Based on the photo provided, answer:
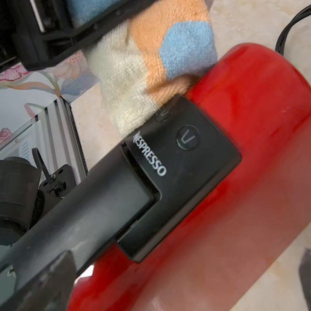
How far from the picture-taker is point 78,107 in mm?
555

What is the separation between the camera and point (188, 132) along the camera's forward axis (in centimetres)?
11.6

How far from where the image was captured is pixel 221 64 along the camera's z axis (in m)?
0.130

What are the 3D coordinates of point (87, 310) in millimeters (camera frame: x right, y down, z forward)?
(-31, 68, 120)

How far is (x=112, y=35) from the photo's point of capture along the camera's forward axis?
0.423 feet

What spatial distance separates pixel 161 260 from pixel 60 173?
1.241ft

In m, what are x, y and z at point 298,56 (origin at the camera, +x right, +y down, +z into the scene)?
(0.231, -0.149, 0.329)

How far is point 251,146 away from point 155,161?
50 millimetres

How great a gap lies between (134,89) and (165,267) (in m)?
0.091

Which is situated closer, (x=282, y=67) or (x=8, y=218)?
(x=282, y=67)

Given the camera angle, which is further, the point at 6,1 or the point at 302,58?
the point at 302,58

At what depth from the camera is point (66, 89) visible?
613 mm

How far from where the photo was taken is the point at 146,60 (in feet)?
0.417

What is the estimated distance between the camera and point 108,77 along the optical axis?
13.8 centimetres

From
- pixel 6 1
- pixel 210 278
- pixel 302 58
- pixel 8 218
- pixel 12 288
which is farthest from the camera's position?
pixel 302 58

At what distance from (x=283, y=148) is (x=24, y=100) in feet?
2.061

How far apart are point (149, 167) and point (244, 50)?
8.4cm

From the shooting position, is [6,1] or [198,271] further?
[198,271]

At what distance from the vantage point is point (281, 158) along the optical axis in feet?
0.387

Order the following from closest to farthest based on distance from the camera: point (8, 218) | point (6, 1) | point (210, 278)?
point (6, 1) < point (210, 278) < point (8, 218)

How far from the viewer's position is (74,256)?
0.381 feet

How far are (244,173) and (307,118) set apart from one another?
0.047 metres

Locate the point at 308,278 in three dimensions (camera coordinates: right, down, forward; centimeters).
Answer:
(6.2, 4.6, 8.8)
